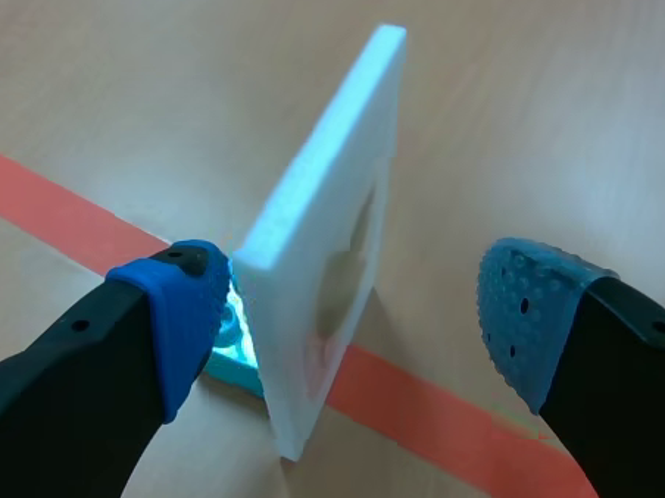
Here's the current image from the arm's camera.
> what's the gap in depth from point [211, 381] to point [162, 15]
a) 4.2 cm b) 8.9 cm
b
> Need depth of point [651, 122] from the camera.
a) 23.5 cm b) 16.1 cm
a
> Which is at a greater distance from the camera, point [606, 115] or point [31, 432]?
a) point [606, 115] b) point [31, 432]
a
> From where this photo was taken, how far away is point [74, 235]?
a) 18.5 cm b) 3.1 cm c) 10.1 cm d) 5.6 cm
a
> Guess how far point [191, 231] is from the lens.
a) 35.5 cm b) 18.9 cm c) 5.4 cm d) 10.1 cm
b
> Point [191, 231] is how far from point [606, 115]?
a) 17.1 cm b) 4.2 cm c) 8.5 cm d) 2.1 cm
a
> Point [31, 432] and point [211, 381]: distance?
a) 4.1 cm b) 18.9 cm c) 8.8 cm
c
